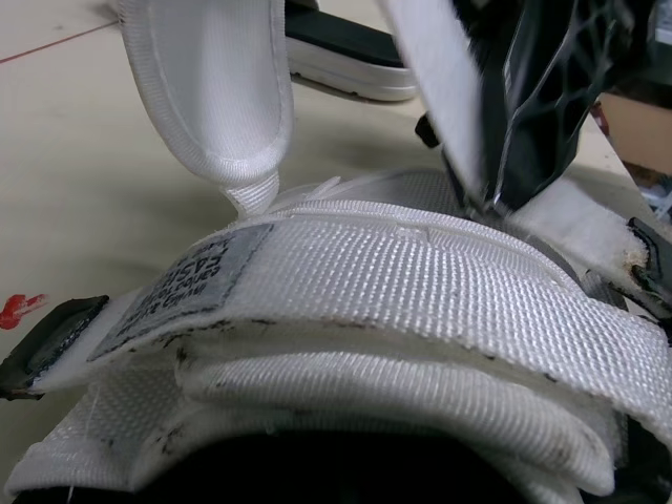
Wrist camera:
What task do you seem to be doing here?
Handling a white strapped item
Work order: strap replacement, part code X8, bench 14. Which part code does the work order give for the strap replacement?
The work order gives part code X8.
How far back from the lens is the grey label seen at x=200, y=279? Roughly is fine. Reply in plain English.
The camera is separated from the grey label seen at x=200, y=279 by 0.06 metres.
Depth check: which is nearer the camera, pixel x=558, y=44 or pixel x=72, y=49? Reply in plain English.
Between pixel x=558, y=44 and pixel x=72, y=49, the one closer to the camera is pixel x=558, y=44.
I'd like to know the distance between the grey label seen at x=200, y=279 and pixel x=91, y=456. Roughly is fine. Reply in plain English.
Straight-line distance, the grey label seen at x=200, y=279 to pixel x=91, y=456: 0.03 metres.
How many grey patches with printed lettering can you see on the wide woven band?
There is one grey patch with printed lettering.
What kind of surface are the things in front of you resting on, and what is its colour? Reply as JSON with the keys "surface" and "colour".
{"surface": "tabletop", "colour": "cream"}
